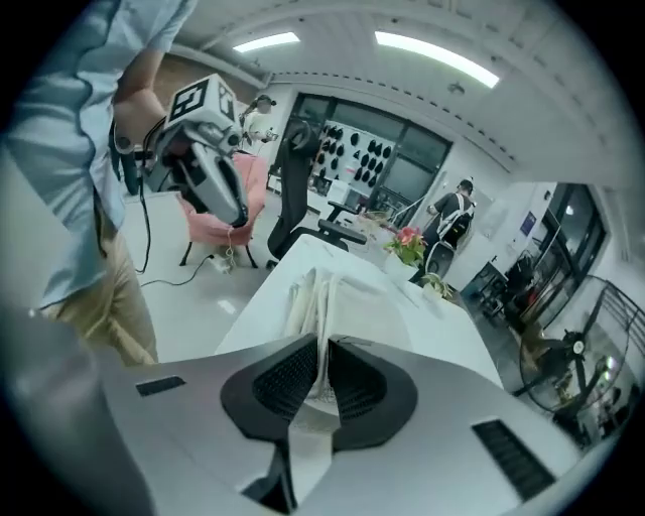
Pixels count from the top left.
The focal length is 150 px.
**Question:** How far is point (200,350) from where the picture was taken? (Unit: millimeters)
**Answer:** approximately 654 mm

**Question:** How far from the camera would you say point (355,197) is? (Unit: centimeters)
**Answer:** approximately 308.1 cm

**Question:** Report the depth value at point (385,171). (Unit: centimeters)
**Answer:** approximately 268.1 cm

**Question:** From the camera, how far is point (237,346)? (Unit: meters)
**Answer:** approximately 0.142 m

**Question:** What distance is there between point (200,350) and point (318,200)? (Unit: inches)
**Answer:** approximately 116.0 in

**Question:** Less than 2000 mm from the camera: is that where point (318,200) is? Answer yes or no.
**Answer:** no

